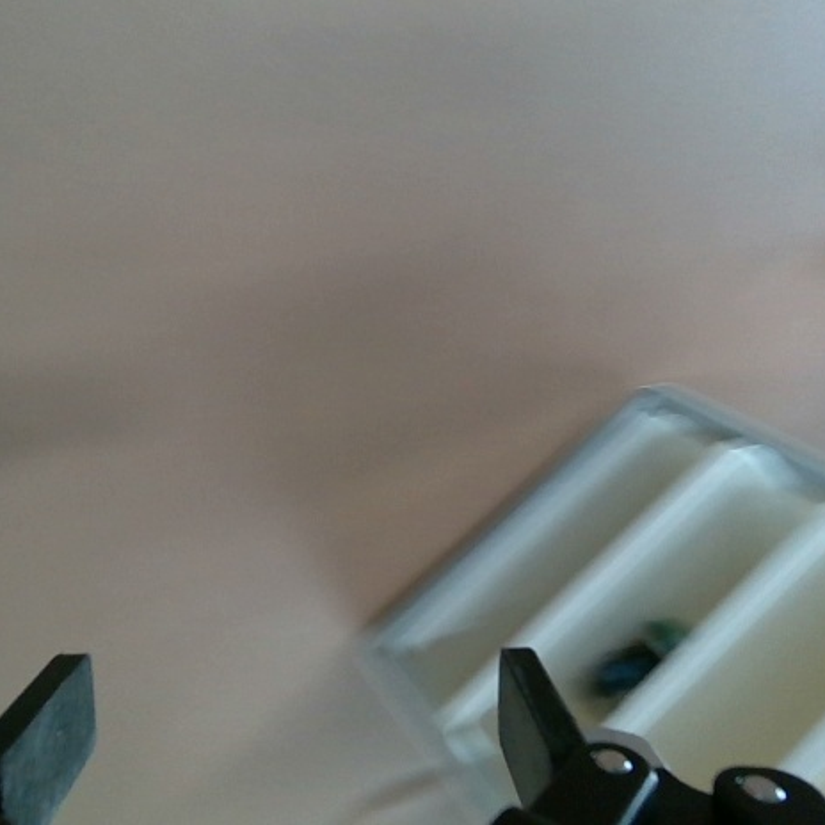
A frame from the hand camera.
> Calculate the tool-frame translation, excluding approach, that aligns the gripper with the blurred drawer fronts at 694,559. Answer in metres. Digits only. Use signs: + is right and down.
(0.253, 0.071)
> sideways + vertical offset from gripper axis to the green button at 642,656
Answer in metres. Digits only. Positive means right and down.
(0.216, 0.137)
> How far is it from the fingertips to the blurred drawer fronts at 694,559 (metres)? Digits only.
0.403
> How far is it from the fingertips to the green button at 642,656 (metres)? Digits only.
0.391
